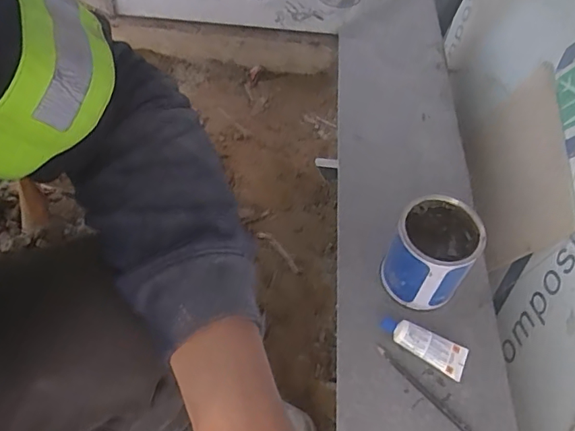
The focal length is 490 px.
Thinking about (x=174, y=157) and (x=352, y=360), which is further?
(x=352, y=360)

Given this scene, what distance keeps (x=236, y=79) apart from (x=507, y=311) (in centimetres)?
77.7

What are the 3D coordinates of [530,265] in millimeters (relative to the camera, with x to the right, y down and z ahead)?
(442, 91, 898)

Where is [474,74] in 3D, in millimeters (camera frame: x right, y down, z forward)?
(480, -363, 1267)

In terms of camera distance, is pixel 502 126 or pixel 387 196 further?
pixel 502 126

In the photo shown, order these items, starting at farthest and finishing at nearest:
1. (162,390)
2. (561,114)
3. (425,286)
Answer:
(561,114) → (425,286) → (162,390)

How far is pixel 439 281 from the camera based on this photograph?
59.9cm

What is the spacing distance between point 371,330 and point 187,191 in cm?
43.7

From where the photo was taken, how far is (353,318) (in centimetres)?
65.1

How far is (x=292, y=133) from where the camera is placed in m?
1.084

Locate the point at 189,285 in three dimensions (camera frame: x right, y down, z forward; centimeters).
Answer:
(-4.7, 3.3, 23.5)

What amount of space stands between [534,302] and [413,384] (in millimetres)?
395

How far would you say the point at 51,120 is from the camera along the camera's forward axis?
0.236m

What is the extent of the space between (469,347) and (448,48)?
3.478 ft

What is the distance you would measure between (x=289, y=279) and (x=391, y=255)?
0.268m

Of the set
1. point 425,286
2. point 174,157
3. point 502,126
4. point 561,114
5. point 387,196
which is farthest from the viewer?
point 502,126

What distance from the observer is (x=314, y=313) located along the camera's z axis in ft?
2.659

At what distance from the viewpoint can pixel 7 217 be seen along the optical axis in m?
0.699

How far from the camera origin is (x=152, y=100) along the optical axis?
28.5 cm

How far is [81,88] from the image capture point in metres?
0.243

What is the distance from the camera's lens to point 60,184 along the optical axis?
750 mm

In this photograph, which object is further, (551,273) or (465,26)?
(465,26)

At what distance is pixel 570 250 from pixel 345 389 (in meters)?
0.463
